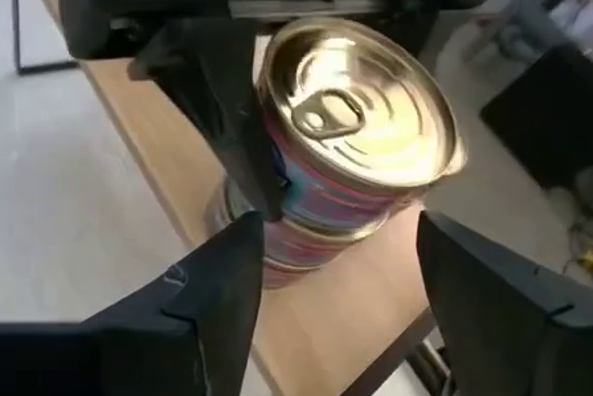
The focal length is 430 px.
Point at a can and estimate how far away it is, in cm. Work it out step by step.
Location: (360, 125)
Edges: (340, 19), (382, 222)
Span in the image = √((382 - 340)² + (222 - 19)²) = 207 px
Physical span ≈ 8.4 cm
Distance from the camera = focal length × physical span / span in the image = 430 × 8.4 / 207 = 17.4 cm
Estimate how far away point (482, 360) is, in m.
0.08
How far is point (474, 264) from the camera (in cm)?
7.9
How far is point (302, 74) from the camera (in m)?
0.16
